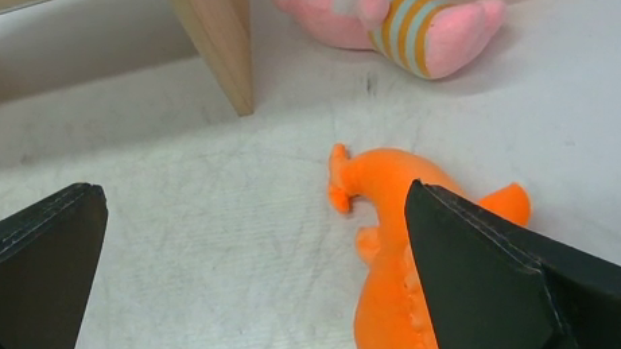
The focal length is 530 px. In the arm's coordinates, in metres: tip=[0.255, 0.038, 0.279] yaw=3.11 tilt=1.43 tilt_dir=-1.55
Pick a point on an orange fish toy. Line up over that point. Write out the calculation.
Orange fish toy: at (395, 337)
Going straight down, the gripper lands at: (368, 331)
Gap right in the picture ≈ 0.017 m
Gap up in the picture ≈ -0.007 m
Picture right, in the arm's axes = (cos(yaw), sin(yaw)) = (cos(3.11), sin(3.11)) = (-1.000, 0.032)
Picture up, in the arm's axes = (-sin(yaw), cos(yaw)) = (-0.032, -1.000)
Move = gap right * picture right + gap up * picture up = 0.017 * (-1.000, 0.032) + (-0.007) * (-0.032, -1.000) = (-0.017, 0.008) m
Goal = tip + move = (0.255, 0.038) + (-0.017, 0.008) = (0.238, 0.046) m
Distance to move = sqrt((-0.017)^2 + 0.008^2) = 0.019 m
Lined up to begin with (within 0.02 m)? 0.019 < 0.02, so yes
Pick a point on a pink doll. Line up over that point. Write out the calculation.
Pink doll: at (353, 0)
Going straight down, the gripper lands at: (368, 331)
Gap right in the picture ≈ 0.018 m (as if seen from straight overhead; perspective puts the point's pixel left of the landing spot)
Gap up in the picture ≈ 0.269 m
Picture right, in the arm's axes = (cos(yaw), sin(yaw)) = (cos(3.11), sin(3.11)) = (-1.000, 0.032)
Picture up, in the arm's axes = (-sin(yaw), cos(yaw)) = (-0.032, -1.000)
Move = gap right * picture right + gap up * picture up = 0.018 * (-1.000, 0.032) + 0.269 * (-0.032, -1.000) = (-0.027, -0.268) m
Goal = tip + move = (0.255, 0.038) + (-0.027, -0.268) = (0.228, -0.230) m
Distance to move = sqrt((-0.027)^2 + (-0.268)^2) = 0.269 m
Lined up to begin with (within 0.02 m)? 0.269 >= 0.02, so no
